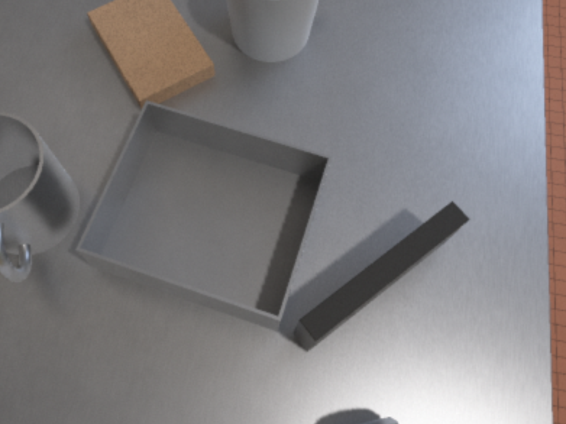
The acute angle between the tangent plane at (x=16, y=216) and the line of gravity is 0°.
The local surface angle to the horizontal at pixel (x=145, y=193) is 0°.
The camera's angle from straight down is 20°.
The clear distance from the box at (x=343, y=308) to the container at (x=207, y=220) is 1.2 centimeters.
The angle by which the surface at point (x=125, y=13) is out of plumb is 90°.
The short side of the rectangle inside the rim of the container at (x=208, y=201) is 13.8 centimeters.
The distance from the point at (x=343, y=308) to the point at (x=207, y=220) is 15.4 centimeters.
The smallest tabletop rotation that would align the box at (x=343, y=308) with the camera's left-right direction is 38°.
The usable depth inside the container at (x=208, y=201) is 5.3 centimeters.
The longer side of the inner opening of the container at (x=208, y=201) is 16.4 centimeters.
